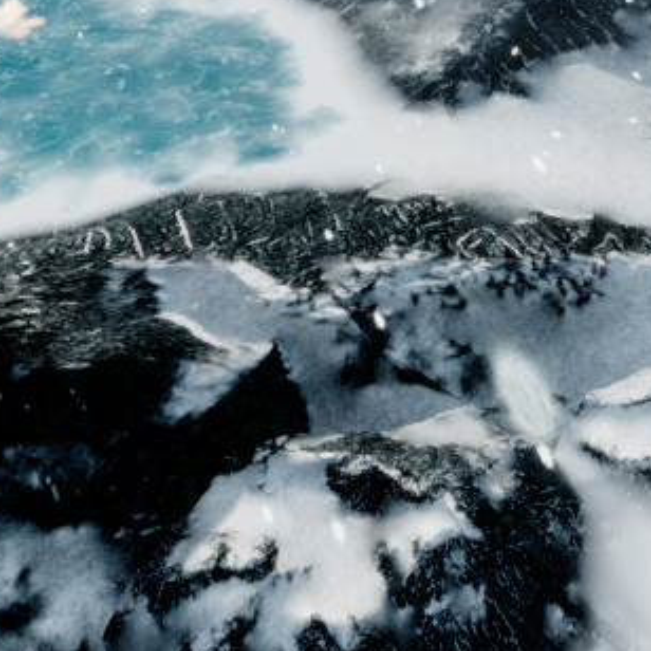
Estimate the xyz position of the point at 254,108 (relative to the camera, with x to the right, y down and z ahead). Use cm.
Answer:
(-69, -217, 659)

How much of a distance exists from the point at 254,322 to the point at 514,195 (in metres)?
2.40

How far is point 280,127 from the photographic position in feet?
20.7

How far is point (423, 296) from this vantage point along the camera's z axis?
4.09 meters

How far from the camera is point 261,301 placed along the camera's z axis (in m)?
4.01

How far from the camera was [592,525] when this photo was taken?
3.42 meters

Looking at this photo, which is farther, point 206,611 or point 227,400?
point 227,400

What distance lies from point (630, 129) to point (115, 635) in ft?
17.1

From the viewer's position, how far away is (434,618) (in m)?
2.90

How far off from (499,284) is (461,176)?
1456mm

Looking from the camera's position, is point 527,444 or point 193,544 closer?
point 193,544

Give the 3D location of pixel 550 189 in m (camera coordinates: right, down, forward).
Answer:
(1.77, -1.08, 5.10)

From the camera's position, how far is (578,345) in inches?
157

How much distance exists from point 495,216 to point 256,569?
3.00 metres

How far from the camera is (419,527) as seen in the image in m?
3.03

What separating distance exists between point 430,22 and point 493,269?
142 inches

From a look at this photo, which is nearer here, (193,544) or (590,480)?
(193,544)

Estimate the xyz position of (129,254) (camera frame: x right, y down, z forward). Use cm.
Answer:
(-119, -46, 424)

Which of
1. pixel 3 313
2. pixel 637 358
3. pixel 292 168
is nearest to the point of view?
pixel 3 313

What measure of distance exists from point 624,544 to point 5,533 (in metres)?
2.89

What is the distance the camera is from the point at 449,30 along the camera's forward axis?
6.45 metres

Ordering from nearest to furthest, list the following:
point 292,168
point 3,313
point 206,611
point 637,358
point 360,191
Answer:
point 206,611 < point 3,313 < point 637,358 < point 360,191 < point 292,168

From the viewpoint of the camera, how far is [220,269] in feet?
13.6
